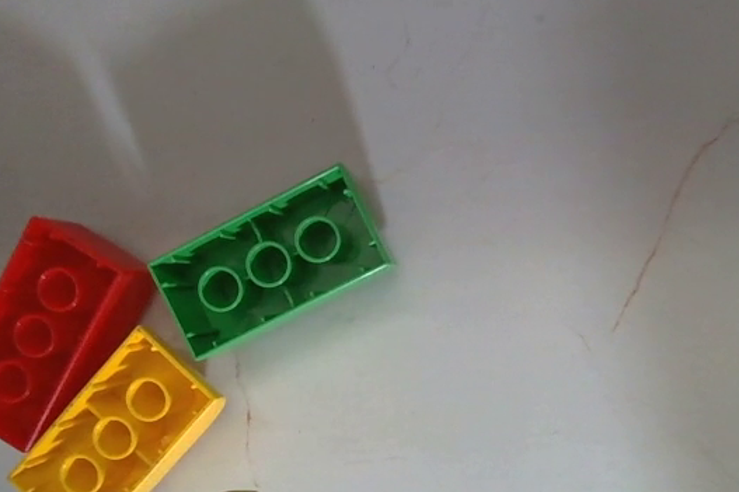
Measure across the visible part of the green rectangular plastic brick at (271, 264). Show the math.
Actual size ≈ 3.2 cm
Edge pixels: (245, 214), (296, 312)
Apparent size = √((296 - 245)² + (312 - 214)²) = 110 px
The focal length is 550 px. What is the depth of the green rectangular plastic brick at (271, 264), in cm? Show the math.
Depth = focal length · actual size / apparent size = 550 · 3.2 / 110 = 16.0 cm
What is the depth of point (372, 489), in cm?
18.2
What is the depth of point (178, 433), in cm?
16.5
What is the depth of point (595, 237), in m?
0.172
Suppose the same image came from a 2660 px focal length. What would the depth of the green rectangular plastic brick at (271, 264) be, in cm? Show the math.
Depth = focal length · actual size / apparent size = 2660 · 3.2 / 110 = 77.4 cm
